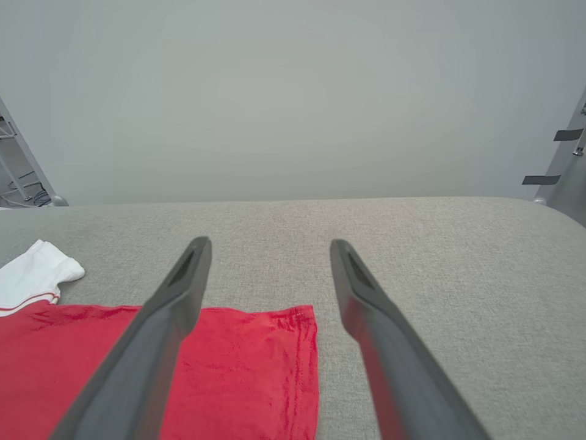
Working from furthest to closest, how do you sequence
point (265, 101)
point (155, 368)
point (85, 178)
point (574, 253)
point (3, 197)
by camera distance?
point (3, 197) > point (85, 178) > point (265, 101) > point (574, 253) > point (155, 368)

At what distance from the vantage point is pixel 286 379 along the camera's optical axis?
23.8 cm

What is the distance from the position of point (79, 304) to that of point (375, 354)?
1.094 feet

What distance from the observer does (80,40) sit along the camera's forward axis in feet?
1.716

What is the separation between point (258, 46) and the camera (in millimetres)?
517

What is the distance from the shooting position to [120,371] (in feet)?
0.187

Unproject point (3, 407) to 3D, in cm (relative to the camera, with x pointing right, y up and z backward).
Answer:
(-24.4, -16.0, -21.7)

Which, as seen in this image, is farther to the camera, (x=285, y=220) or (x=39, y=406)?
(x=285, y=220)

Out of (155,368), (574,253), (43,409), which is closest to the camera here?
(155,368)

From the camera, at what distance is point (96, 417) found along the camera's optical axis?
0.049 meters

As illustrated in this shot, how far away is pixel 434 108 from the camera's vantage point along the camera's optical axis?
1.859 ft

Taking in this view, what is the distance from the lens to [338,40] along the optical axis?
50.6cm

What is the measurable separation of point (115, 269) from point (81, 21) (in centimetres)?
49.7

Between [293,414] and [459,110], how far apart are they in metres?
0.570

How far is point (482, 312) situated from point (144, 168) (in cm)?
69.8

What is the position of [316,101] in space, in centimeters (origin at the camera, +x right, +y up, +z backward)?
(4.4, 22.2, -56.9)

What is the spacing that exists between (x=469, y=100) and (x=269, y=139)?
367 mm

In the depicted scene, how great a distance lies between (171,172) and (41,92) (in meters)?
0.331

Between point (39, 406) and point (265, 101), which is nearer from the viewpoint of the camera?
point (39, 406)

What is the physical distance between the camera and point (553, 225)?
41.5cm

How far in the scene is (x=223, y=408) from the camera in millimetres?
221

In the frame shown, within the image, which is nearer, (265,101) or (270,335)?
(270,335)

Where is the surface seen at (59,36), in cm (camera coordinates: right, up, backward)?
(-45.5, 36.0, -52.1)
